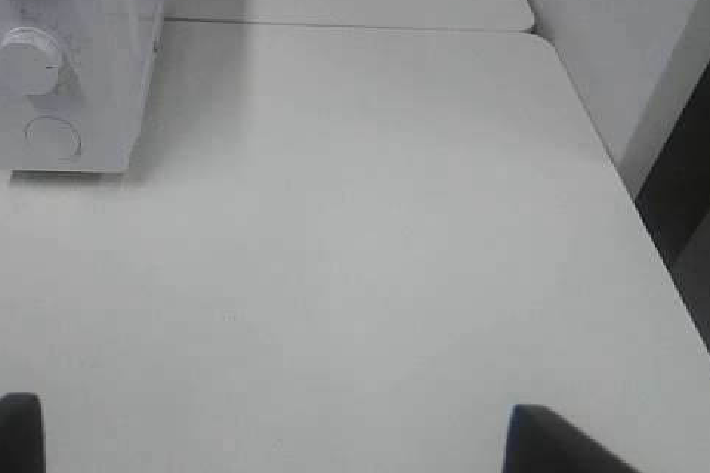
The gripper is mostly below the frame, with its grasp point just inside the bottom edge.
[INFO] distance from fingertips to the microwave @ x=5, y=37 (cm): 39.2
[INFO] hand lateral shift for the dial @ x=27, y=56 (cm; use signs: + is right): -14.2
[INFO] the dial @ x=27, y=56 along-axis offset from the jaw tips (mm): 349
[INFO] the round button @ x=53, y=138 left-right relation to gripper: left
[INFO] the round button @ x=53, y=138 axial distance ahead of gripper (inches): 15.4
